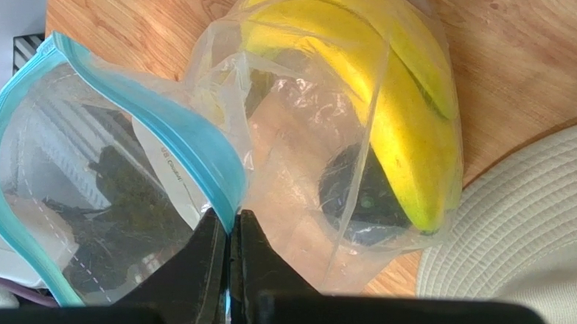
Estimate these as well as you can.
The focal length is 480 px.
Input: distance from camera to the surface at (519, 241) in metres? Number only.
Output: 0.270
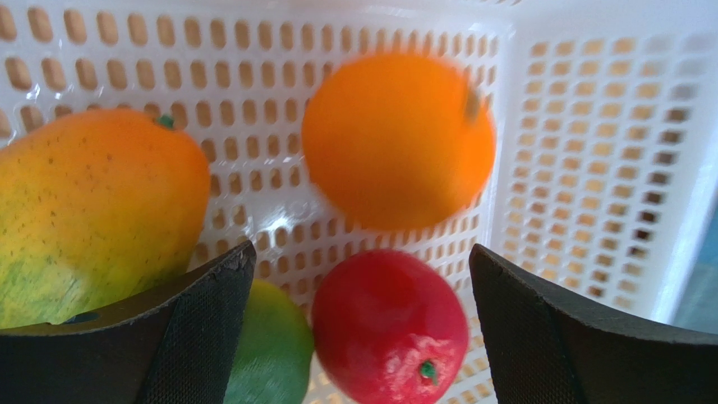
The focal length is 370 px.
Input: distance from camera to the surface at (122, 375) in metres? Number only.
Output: 0.061
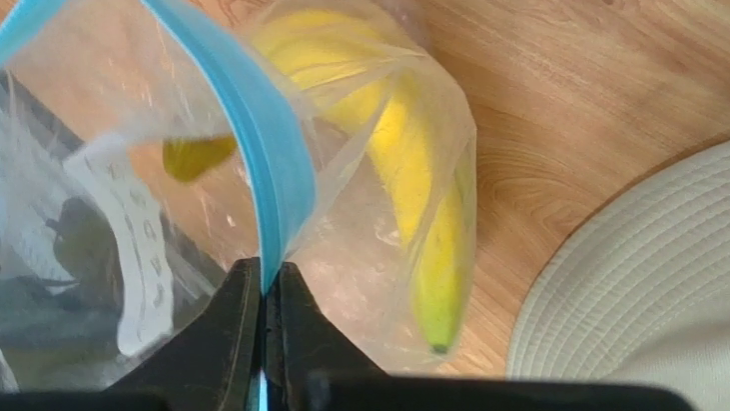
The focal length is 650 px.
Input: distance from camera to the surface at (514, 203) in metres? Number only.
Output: 0.337
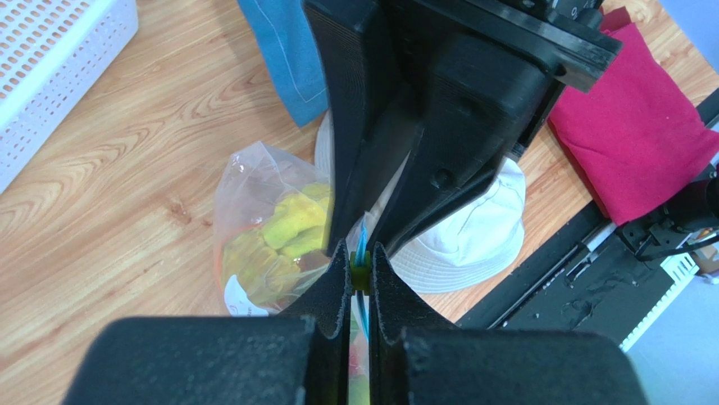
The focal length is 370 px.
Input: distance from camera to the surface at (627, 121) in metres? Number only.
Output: 0.486
